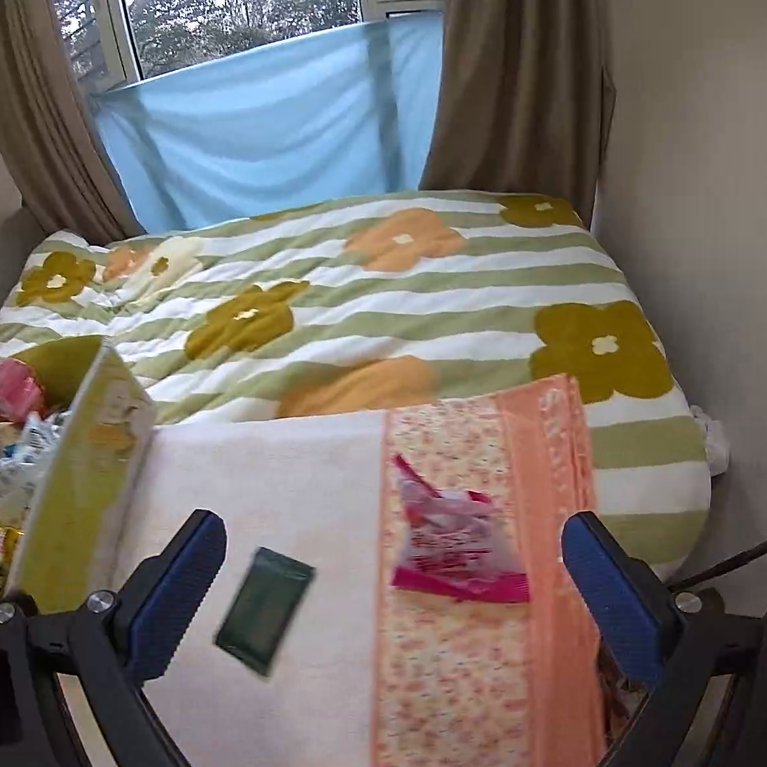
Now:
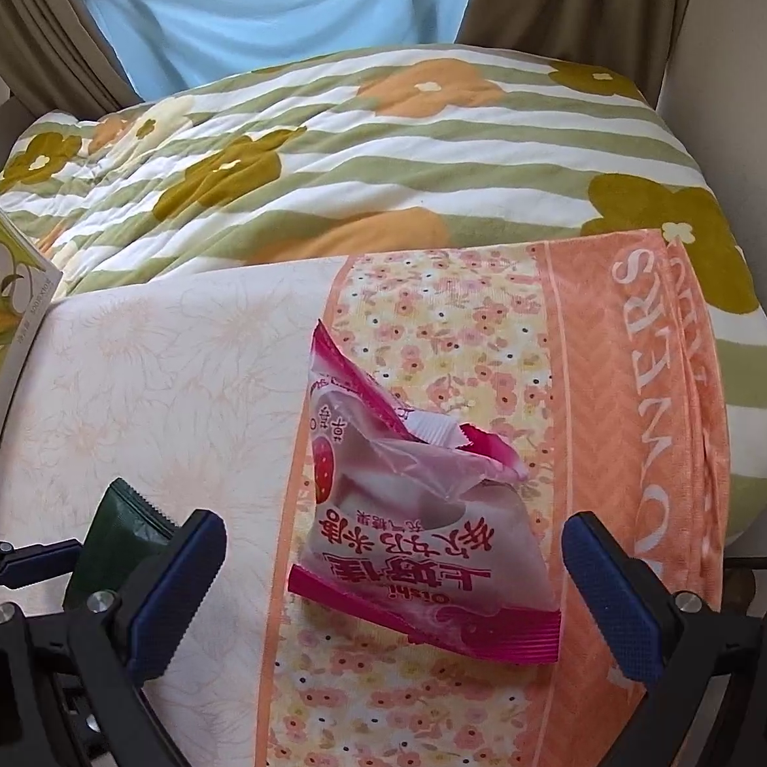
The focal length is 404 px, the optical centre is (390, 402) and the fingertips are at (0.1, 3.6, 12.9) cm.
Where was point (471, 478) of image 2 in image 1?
[476, 511]
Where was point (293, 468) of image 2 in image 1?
[380, 528]
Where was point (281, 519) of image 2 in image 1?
[377, 553]
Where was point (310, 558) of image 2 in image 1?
[404, 562]
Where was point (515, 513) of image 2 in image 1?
[498, 525]
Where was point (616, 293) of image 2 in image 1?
[540, 416]
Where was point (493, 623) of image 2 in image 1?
[494, 583]
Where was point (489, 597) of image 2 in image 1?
[491, 569]
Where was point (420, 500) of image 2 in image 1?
[455, 522]
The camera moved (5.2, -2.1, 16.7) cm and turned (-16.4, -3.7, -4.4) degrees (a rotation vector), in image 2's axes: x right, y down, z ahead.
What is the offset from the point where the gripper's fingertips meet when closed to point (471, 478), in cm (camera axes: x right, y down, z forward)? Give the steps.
In image 1: (476, 511)
Lens distortion: too large to triangulate
Depth ≈ 11.1 cm
Right of the camera = (x - centre x) * depth / focal length = (471 - 390) * 11.1 / 404 = 2.2 cm
Down from the camera = (y - centre y) * depth / focal length = (478 - 402) * 11.1 / 404 = 2.1 cm
From the fingertips = (right, down, depth) - fingertips = (2.2, 2.1, 11.1) - (0.1, 3.6, 12.9) = (2.1, -1.5, -1.8) cm
Between the fingers? no
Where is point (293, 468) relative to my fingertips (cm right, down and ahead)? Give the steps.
In image 1: (380, 528)
Lens distortion: small
Corrected for the turn = (380, 528) rotated by (16.4, 3.7, 4.4) degrees = (401, 408)
Shift in x = 401 - 293 = 108 px
Pixels from centre = 401 - 390 = 11 px
Depth = (focal length * move right - pixels from centre * move ahead) / shift = (404 * 5.2 - 11 * 16.7) / 108 = (2100.8 - 183.7) / 108 = 1917.1 / 108 = 17.8 cm
Right of the camera ≈ -4.4 cm
Down from the camera ≈ 3.0 cm
From the fingertips = (right, down, depth) - fingertips = (-4.4, 3.0, 17.8) - (0.1, 3.6, 12.9) = (-4.5, -0.6, 4.9) cm
Between the fingers? no
